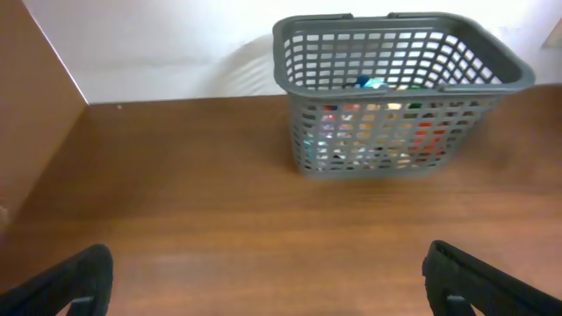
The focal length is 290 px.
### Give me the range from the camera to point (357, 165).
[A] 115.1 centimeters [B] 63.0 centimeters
B

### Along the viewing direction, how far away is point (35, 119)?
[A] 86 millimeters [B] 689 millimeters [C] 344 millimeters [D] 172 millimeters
B

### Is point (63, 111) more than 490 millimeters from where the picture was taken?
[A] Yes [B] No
A

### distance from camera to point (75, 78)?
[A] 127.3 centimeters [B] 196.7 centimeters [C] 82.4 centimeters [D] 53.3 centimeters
C

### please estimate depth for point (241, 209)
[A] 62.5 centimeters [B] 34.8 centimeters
A

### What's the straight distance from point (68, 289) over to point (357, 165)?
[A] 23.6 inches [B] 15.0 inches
A

